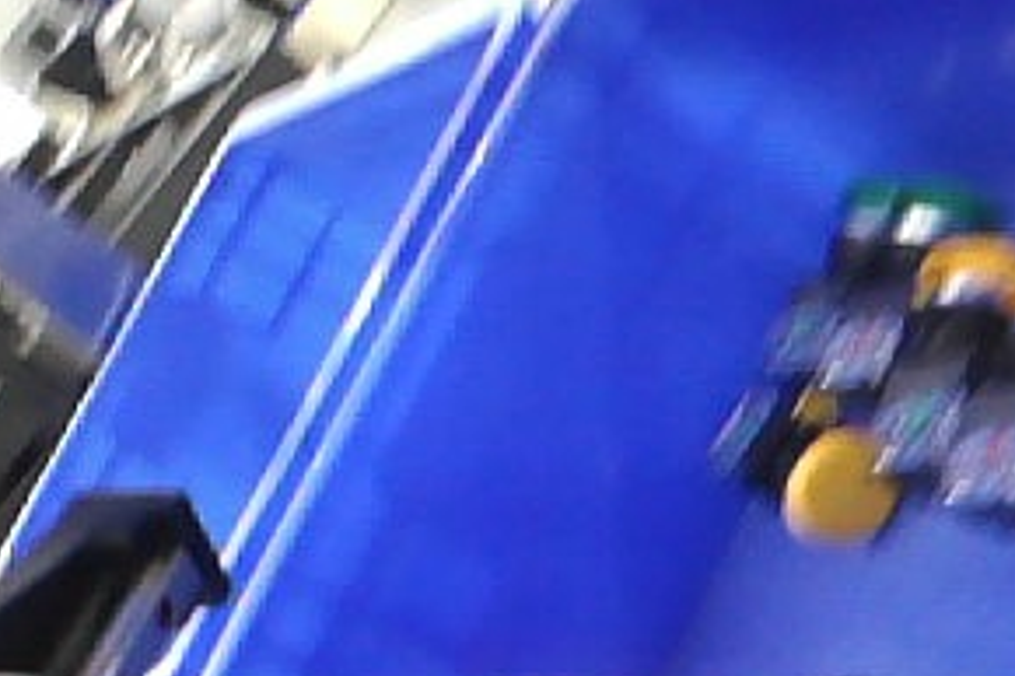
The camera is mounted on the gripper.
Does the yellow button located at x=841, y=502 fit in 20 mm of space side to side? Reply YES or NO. NO.
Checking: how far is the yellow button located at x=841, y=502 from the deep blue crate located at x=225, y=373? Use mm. 517 mm.
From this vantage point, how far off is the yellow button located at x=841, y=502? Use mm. 570 mm.
